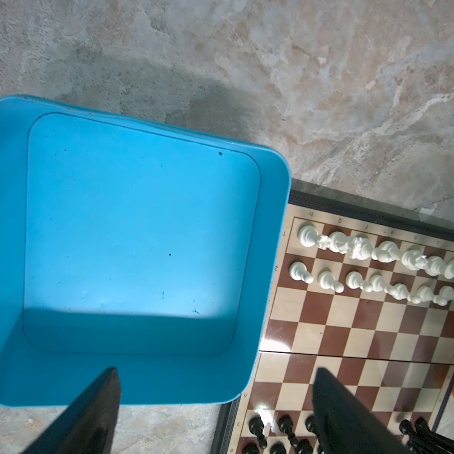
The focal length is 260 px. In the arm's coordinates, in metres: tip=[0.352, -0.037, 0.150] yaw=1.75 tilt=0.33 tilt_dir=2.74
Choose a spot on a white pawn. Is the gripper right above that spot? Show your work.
White pawn: at (297, 270)
Going straight down, the gripper lands at: (183, 264)
Offset right in the image ≈ 0.100 m
Offset up in the image ≈ -0.005 m
Image right, in the arm's axes = (cos(yaw), sin(yaw)) = (cos(1.75), sin(1.75)) = (-0.178, 0.984)
Image up, in the arm's axes = (-sin(yaw), cos(yaw)) = (-0.984, -0.178)
Move = offset right × image right + offset up × image up = 0.100 × (-0.178, 0.984) + (-0.005) × (-0.984, -0.178) = (-0.013, 0.099) m
Target = tip + move = (0.352, -0.037) + (-0.013, 0.099) = (0.339, 0.062) m
Distance to move = √((-0.013)² + 0.099²) = 0.100 m
Lined up (within 0.02 m)? 0.100 ≥ 0.02, so no
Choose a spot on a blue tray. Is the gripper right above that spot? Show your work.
Blue tray: at (131, 215)
Going straight down, the gripper lands at: (183, 264)
Offset right in the image ≈ -0.042 m
Offset up in the image ≈ 0.042 m
Image right, in the arm's axes = (cos(yaw), sin(yaw)) = (cos(1.75), sin(1.75)) = (-0.178, 0.984)
Image up, in the arm's axes = (-sin(yaw), cos(yaw)) = (-0.984, -0.178)
Move = offset right × image right + offset up × image up = -0.042 × (-0.178, 0.984) + 0.042 × (-0.984, -0.178) = (-0.034, -0.049) m
Target = tip + move = (0.352, -0.037) + (-0.034, -0.049) = (0.318, -0.086) m
Distance to move = √((-0.034)² + (-0.049)²) = 0.060 m
Lined up (within 0.02 m)? 0.060 ≥ 0.02, so no
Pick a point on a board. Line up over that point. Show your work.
Board: at (391, 345)
Going straight down, the gripper lands at: (183, 264)
Offset right in the image ≈ 0.225 m
Offset up in the image ≈ -0.098 m
Image right, in the arm's axes = (cos(yaw), sin(yaw)) = (cos(1.75), sin(1.75)) = (-0.178, 0.984)
Image up, in the arm's axes = (-sin(yaw), cos(yaw)) = (-0.984, -0.178)
Move = offset right × image right + offset up × image up = 0.225 × (-0.178, 0.984) + (-0.098) × (-0.984, -0.178) = (0.056, 0.239) m
Target = tip + move = (0.352, -0.037) + (0.056, 0.239) = (0.408, 0.202) m
Distance to move = √(0.056² + 0.239²) = 0.245 m
Lined up already (within 0.02 m)? 0.245 ≥ 0.02, so no
